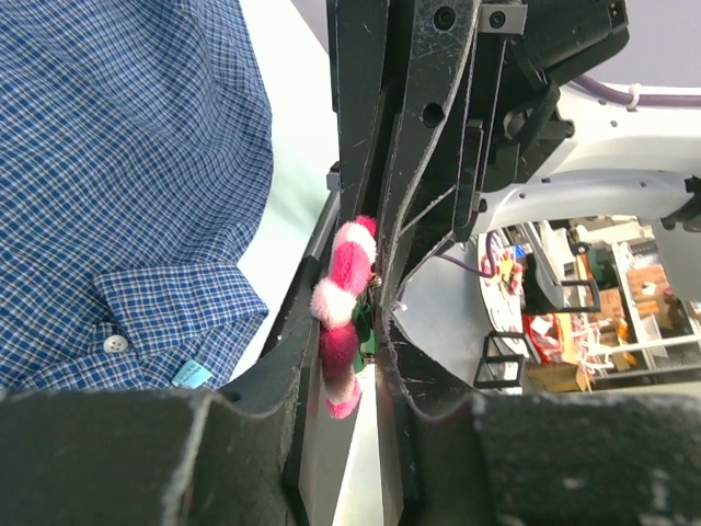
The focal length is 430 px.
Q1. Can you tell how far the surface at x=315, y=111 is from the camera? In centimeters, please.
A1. 51.9

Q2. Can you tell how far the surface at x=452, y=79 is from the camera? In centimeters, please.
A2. 15.5

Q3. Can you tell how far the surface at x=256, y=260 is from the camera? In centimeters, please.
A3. 37.1

